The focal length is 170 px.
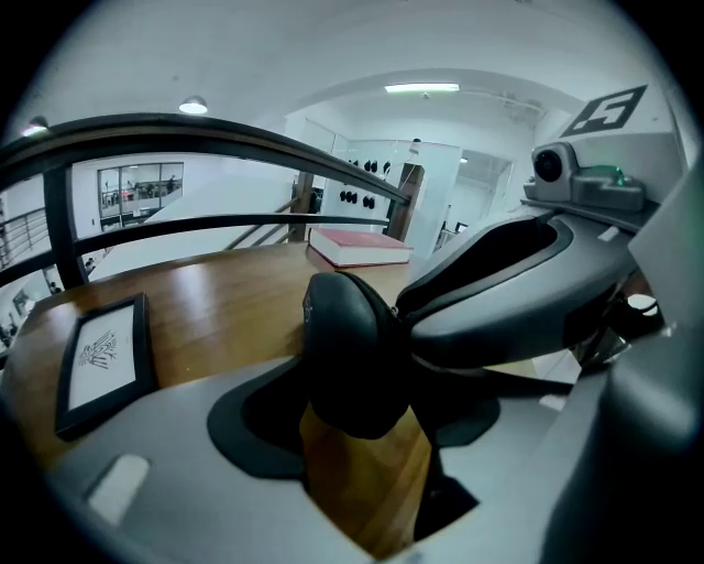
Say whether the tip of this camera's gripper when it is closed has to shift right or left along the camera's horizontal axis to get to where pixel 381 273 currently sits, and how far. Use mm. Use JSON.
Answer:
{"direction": "right", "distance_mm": 54}

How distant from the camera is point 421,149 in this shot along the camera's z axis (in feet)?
8.16

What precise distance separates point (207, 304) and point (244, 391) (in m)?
0.17

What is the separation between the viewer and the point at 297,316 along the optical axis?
0.633 feet

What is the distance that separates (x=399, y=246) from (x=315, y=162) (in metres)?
0.37

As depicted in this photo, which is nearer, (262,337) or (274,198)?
(262,337)

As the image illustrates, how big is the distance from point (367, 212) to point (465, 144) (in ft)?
7.62

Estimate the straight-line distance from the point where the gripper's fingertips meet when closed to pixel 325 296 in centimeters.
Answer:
5.0

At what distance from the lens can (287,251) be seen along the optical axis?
1.233ft

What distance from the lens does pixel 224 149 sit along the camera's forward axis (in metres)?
0.25

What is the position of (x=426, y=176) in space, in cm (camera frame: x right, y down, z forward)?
(130.5, -185.7, 260.6)

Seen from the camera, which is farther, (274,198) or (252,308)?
(274,198)

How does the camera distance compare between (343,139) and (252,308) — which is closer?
(252,308)

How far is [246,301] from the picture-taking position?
0.19 m

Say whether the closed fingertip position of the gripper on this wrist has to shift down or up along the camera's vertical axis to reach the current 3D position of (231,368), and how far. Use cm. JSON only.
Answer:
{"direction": "down", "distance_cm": 2.3}

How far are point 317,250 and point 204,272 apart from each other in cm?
25.7

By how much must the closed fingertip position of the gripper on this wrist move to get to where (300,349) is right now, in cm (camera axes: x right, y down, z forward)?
(-6.1, 1.7, 4.2)

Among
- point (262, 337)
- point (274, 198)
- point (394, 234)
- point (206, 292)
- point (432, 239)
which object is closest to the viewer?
point (262, 337)

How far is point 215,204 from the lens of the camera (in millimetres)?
1250

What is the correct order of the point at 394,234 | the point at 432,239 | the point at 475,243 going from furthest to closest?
the point at 432,239 > the point at 394,234 > the point at 475,243

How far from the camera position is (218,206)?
1.28m

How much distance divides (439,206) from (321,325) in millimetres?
3221

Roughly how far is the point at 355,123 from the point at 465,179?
300.3 centimetres

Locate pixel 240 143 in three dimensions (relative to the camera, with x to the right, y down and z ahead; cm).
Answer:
(-25.6, -30.3, 26.5)

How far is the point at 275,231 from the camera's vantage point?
192.3 centimetres

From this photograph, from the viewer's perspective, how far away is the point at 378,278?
35.2cm

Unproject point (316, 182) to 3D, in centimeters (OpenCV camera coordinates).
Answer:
(-91.6, -230.6, 358.8)
